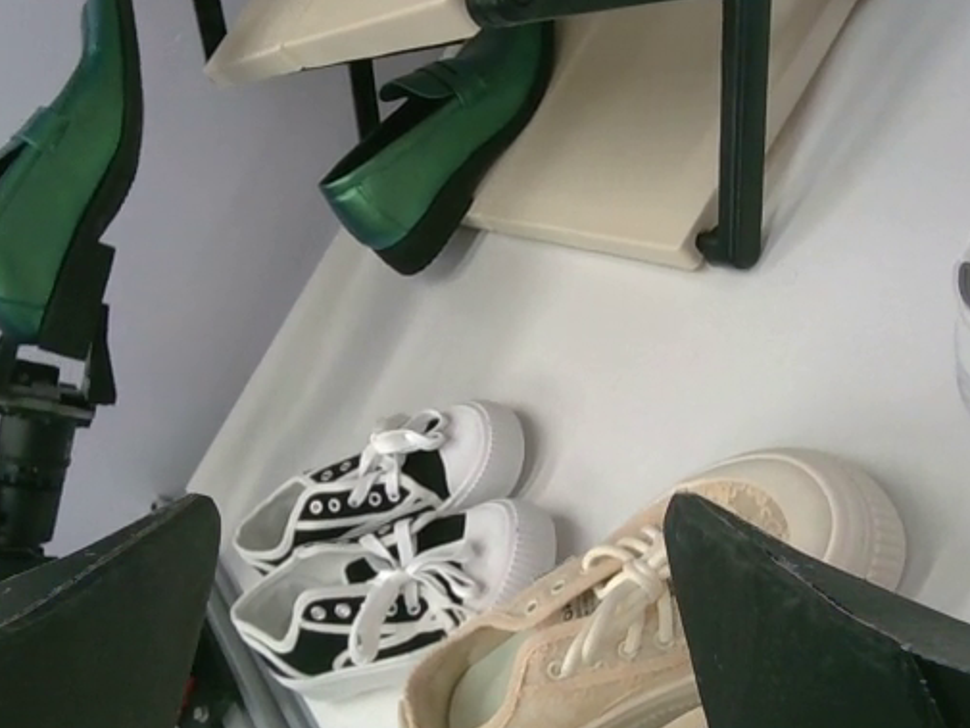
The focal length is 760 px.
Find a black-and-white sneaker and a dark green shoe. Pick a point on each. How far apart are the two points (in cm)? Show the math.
Black-and-white sneaker: pixel (452, 460), depth: about 49.6 cm
Dark green shoe: pixel (402, 193), depth: about 62.6 cm
Gap in the image plane: about 21.8 cm
Depth gap = 62.6 - 49.6 = 13.0 cm
Distance = sqrt(gap in the image plane^2 + depth gap^2) = sqrt(21.8^2 + 13.0^2) = 25.4 cm
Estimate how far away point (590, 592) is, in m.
0.339
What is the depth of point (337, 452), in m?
0.696
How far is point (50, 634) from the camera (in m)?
0.087
